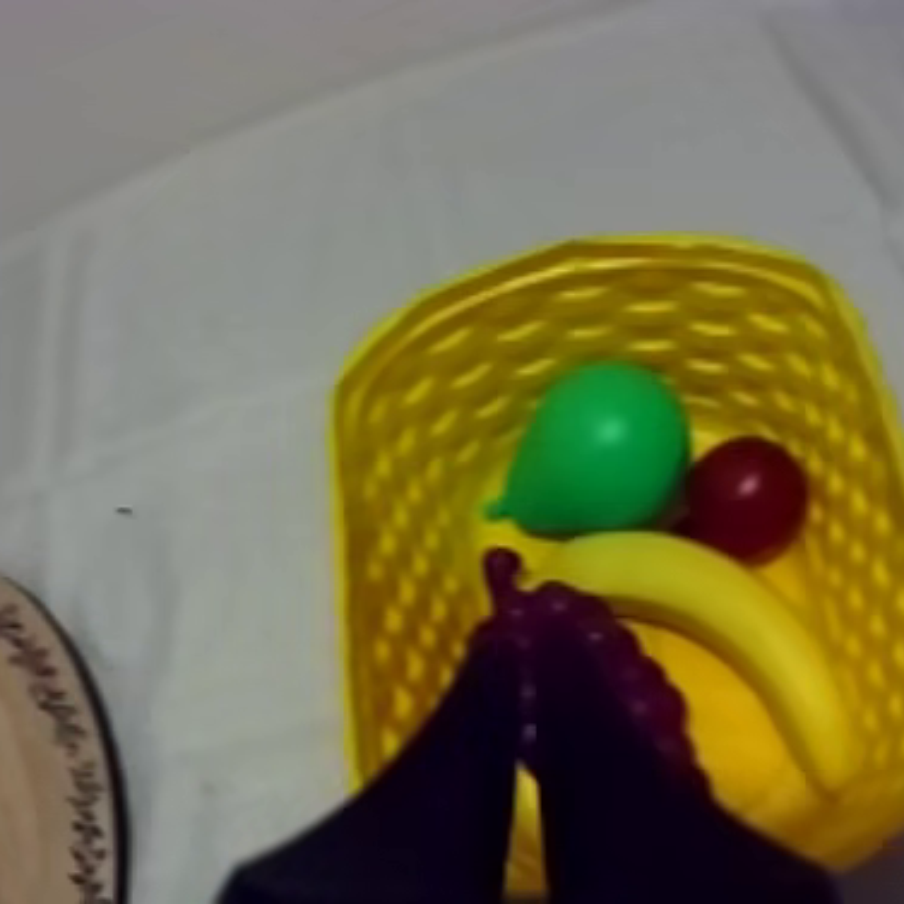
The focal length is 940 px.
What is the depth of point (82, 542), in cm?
43.0
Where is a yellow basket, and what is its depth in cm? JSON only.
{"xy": [712, 308], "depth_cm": 34.3}
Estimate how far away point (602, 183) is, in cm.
49.0
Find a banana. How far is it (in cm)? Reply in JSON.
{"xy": [674, 585], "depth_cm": 34.0}
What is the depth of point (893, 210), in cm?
45.5
